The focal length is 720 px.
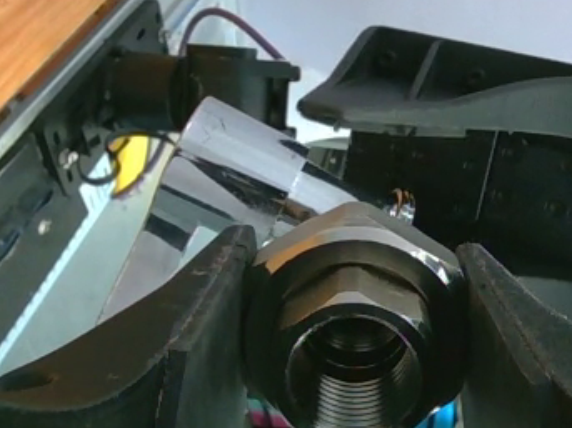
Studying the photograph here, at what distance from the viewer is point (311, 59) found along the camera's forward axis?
892 millimetres

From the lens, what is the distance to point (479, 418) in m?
0.103

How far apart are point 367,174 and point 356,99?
0.070 metres

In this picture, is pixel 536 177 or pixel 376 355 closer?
pixel 376 355

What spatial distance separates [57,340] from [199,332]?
0.518 meters

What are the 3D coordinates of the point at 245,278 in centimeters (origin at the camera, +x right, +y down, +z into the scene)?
(-0.6, 1.1, 12.4)

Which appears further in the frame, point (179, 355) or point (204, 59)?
point (204, 59)

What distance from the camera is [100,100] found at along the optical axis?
0.572 m

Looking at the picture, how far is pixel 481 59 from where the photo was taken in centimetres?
22.7

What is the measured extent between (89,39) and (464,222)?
398mm

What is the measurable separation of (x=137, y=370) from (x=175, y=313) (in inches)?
0.79

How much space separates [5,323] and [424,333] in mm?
448

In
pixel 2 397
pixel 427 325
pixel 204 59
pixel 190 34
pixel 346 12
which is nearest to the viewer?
pixel 2 397

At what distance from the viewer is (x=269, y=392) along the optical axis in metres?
0.126

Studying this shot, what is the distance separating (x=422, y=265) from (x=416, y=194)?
0.437 ft

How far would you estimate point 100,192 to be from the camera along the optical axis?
60.8cm

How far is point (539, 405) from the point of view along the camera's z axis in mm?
69

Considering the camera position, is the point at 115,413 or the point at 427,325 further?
the point at 427,325

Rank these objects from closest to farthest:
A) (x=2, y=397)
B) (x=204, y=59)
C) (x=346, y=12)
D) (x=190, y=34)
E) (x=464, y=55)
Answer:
(x=2, y=397) < (x=464, y=55) < (x=204, y=59) < (x=190, y=34) < (x=346, y=12)

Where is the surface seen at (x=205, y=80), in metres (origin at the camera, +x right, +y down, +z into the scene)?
(-0.057, -0.098, 0.528)

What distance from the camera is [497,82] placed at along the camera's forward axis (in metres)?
0.224

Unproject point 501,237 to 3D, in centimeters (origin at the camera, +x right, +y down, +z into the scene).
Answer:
(7.4, 0.8, 24.4)

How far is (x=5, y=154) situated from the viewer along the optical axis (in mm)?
484
